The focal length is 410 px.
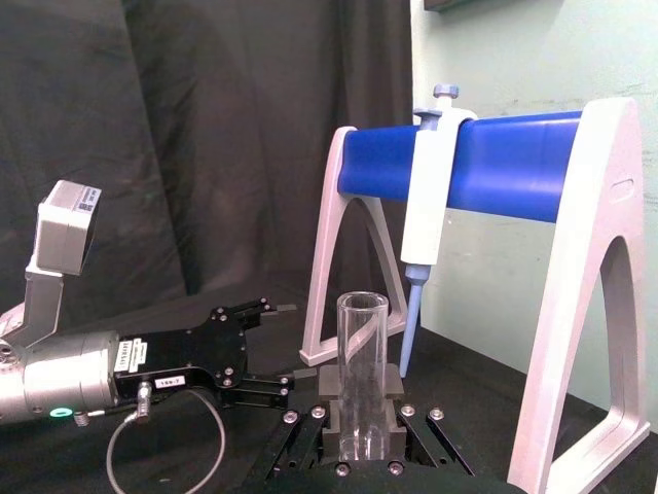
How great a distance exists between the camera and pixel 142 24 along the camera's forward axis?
24.09 inches

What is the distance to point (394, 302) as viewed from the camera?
0.56 meters

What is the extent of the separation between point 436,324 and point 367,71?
1.905 feet

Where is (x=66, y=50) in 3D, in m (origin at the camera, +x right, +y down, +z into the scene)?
(-0.370, -0.278, 0.566)

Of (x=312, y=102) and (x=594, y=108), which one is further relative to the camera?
(x=312, y=102)

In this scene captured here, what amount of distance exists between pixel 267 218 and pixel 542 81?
1.736ft

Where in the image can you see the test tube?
(362, 349)

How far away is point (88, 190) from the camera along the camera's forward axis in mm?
237

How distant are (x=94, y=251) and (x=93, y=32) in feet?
1.07

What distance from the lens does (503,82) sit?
0.68m

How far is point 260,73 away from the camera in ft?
2.38

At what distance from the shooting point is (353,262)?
902mm

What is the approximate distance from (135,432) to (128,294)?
0.35m

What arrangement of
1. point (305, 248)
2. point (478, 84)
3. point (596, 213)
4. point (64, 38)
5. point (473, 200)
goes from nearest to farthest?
1. point (596, 213)
2. point (473, 200)
3. point (64, 38)
4. point (478, 84)
5. point (305, 248)

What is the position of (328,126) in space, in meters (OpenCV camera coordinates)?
(0.001, -0.240, 0.798)

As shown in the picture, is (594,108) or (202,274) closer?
(594,108)

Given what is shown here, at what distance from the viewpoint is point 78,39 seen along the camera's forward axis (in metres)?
0.57

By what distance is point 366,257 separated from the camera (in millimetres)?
914
